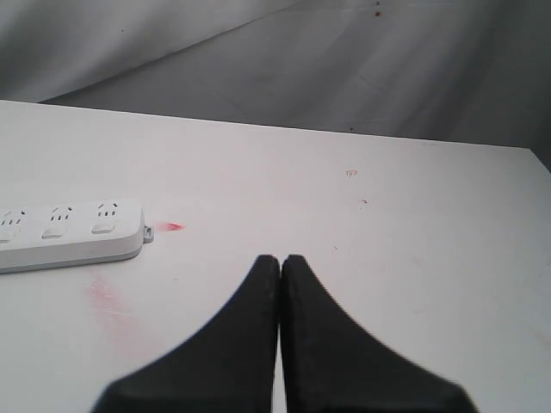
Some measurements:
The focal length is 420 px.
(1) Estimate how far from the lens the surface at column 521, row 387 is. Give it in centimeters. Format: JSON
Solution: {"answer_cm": 32.2}
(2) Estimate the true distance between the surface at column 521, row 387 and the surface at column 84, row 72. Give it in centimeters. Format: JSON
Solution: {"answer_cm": 97.3}
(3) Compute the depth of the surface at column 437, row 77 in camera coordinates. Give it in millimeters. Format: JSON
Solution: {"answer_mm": 899}
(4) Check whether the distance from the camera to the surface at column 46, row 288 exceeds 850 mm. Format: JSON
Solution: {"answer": false}
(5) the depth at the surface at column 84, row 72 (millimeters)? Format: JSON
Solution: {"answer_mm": 959}
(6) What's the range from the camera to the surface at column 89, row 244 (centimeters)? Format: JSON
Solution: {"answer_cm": 38.3}
